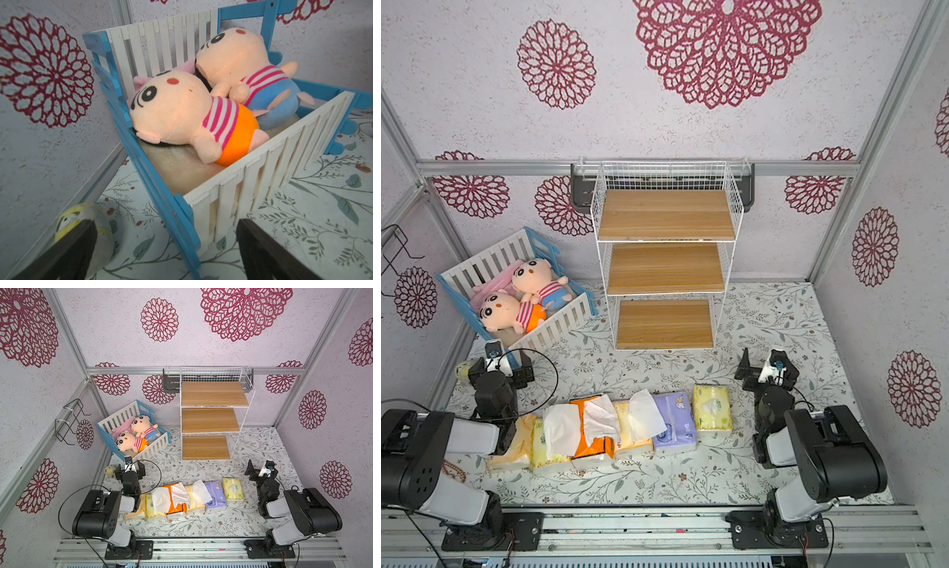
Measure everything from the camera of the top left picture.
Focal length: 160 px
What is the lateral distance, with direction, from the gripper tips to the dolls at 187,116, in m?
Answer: 0.02 meters right, more or less.
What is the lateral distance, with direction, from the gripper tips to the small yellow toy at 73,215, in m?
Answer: 0.11 meters left, more or less.
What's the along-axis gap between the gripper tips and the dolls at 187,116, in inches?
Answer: The dolls at 187,116 is 4 inches ahead.
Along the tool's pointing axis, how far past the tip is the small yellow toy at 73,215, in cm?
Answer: Around 6 centimeters forward.
